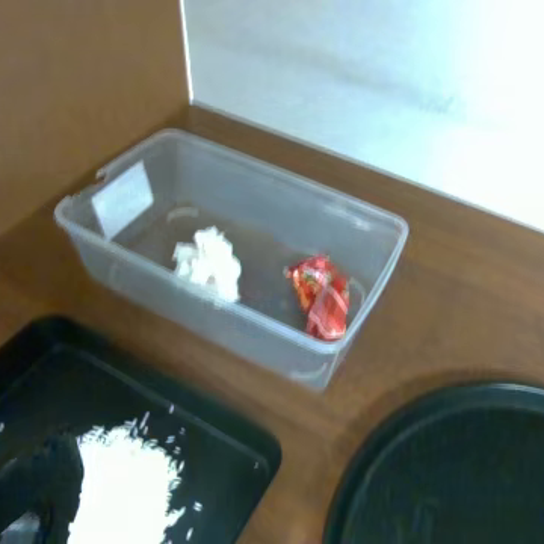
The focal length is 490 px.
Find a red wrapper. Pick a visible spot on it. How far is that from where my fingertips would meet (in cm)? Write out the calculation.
Where the fingertips would meet: at (319, 446), depth: about 9.5 cm
Red wrapper: at (319, 284), depth: about 53.0 cm
Ahead = object depth - fingertip depth = 53.0 - 9.5 = 43.5 cm
Right of the fingertips: about -0.4 cm
Down from the fingertips: about -2.1 cm
Straight-line distance = sqrt(ahead^2 + right^2 + down^2) = sqrt(43.5^2 + (-0.4)^2 + (-2.1)^2) = 43.6 cm
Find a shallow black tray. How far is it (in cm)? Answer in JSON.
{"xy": [58, 384], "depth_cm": 45.0}
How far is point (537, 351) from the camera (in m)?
0.538
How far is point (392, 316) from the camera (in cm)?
55.1
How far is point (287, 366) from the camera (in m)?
0.454
